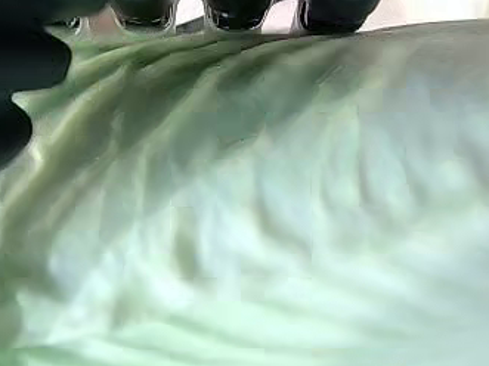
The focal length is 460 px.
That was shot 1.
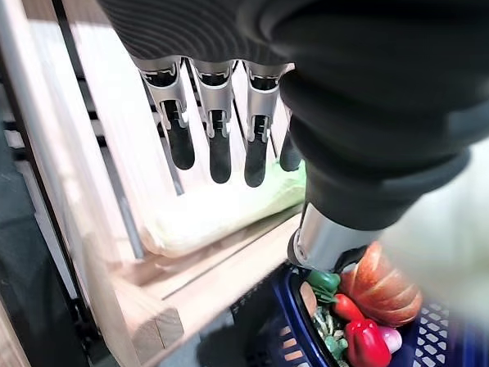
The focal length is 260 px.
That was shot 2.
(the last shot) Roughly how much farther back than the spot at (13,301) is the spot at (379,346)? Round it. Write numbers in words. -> Thirty-two centimetres
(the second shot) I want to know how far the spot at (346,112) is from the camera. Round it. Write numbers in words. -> Six centimetres
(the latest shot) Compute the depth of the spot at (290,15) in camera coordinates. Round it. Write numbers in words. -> Five centimetres
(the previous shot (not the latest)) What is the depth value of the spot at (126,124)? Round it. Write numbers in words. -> Nine centimetres
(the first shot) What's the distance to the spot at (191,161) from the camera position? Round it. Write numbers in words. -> Nine centimetres
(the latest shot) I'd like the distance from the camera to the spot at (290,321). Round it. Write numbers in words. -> Thirty-four centimetres
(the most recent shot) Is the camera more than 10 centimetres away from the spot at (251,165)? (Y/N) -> Y
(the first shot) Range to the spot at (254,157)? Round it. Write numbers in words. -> Nine centimetres
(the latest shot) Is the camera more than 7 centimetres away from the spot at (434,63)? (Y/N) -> N
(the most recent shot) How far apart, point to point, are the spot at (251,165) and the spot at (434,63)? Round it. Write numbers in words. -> Thirteen centimetres
